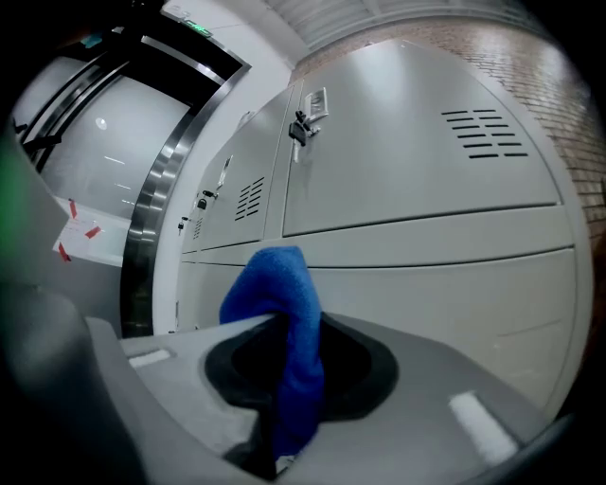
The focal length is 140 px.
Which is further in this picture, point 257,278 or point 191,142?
point 191,142

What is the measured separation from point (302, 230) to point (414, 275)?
9.9cm

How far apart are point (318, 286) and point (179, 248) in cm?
68.2

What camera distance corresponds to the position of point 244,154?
28.5 centimetres

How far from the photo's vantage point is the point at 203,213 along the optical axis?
377 mm

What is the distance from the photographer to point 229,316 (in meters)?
0.101

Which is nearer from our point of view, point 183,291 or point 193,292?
point 193,292

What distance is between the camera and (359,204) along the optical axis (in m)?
0.109

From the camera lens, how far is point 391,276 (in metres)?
0.085

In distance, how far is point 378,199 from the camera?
10.1 cm

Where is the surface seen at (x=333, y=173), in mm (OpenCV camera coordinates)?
(29, -66, 130)

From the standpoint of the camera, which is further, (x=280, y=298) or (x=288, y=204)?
(x=288, y=204)

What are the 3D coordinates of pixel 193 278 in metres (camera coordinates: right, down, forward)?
(-0.292, 0.099, 0.317)

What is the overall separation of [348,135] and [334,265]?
13.7 cm

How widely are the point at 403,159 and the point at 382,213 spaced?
52 mm

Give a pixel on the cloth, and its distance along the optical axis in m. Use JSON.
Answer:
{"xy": [283, 302], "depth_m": 0.094}

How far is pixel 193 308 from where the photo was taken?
0.943 feet

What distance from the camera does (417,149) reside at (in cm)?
8.7
